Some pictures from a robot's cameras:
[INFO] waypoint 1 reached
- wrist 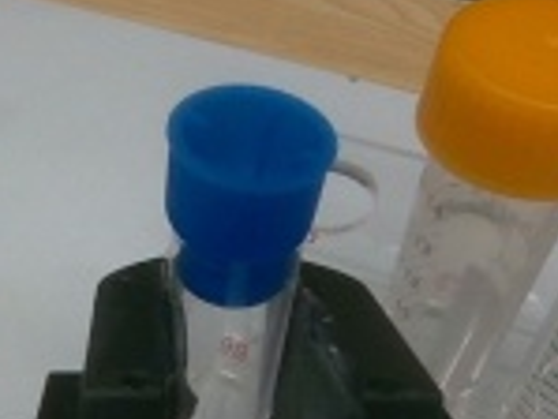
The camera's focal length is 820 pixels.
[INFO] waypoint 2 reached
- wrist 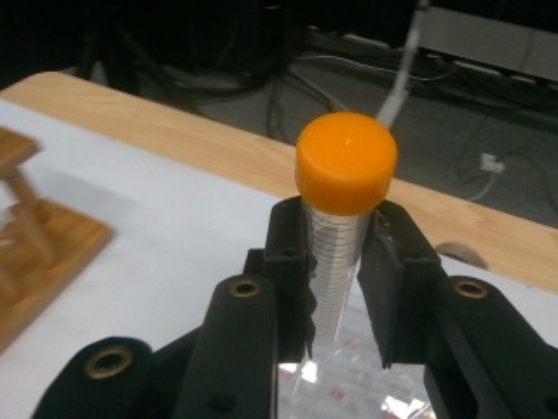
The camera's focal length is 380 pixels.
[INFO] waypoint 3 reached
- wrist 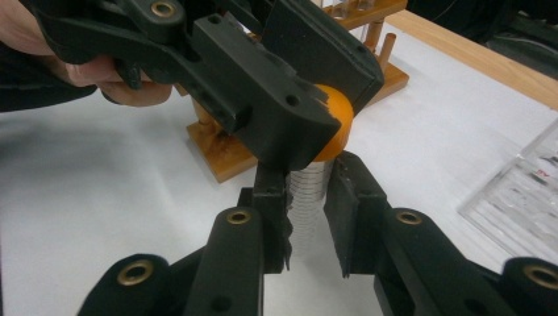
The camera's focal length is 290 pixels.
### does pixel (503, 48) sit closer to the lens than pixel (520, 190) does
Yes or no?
no

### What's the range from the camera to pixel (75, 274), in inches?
7.9 inches

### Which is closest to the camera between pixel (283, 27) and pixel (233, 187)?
pixel (283, 27)

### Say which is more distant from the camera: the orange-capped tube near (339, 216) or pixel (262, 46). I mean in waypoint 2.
pixel (262, 46)

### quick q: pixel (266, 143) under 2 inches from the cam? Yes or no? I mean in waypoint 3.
no

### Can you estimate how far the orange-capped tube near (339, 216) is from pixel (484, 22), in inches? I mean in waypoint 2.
62.5 inches

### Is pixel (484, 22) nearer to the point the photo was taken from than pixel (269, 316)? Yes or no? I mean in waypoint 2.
no

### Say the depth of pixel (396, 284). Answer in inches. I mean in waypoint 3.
2.8 inches

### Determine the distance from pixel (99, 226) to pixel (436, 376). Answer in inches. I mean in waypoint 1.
6.0 inches

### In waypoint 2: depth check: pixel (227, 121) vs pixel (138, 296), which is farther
pixel (227, 121)

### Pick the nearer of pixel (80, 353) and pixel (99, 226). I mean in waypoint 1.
pixel (80, 353)

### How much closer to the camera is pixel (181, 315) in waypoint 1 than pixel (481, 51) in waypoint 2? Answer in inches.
51.6 inches

